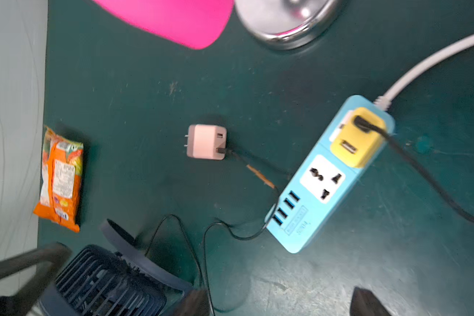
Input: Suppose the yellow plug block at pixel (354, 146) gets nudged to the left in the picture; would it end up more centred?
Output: Yes
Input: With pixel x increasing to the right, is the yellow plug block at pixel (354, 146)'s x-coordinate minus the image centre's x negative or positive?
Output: Positive
